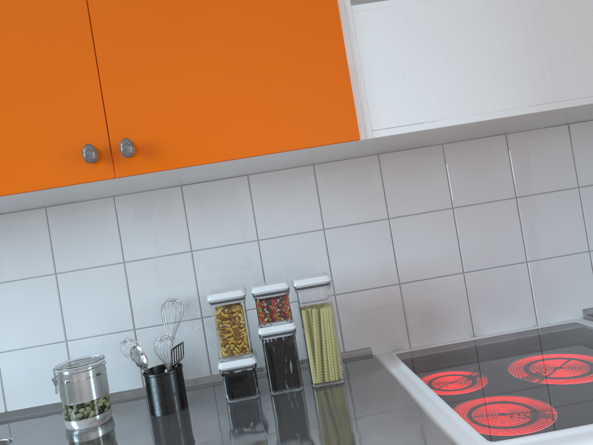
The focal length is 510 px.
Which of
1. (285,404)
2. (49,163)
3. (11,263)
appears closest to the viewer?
(49,163)

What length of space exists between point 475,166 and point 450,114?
408 millimetres

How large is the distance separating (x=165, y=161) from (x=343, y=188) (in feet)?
1.85

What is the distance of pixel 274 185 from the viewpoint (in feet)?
4.71

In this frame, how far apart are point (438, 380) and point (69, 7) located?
44.3 inches

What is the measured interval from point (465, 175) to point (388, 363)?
1.87ft

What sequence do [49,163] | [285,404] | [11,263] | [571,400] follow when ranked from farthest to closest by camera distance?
1. [11,263]
2. [285,404]
3. [49,163]
4. [571,400]

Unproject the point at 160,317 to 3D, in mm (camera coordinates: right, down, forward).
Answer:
(-333, 277, 1415)

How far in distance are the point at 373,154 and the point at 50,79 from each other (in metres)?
0.84

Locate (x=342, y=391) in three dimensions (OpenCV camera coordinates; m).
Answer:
(0.14, 0.40, 1.17)

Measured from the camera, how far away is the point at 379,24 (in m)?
1.10

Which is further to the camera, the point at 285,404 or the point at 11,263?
the point at 11,263

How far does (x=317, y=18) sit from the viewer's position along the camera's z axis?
42.8 inches

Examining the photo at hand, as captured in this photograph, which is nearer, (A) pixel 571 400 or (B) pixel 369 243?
(A) pixel 571 400

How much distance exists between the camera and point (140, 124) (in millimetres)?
1065

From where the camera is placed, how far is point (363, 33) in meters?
1.10

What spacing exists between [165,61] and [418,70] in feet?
1.77

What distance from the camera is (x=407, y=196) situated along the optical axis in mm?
1453

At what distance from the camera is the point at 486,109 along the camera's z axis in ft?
3.65

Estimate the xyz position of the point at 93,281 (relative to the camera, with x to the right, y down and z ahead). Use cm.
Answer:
(-51, 18, 141)

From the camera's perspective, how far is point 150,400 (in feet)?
3.99

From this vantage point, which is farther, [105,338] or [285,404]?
[105,338]

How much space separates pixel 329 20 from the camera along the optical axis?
1087 millimetres
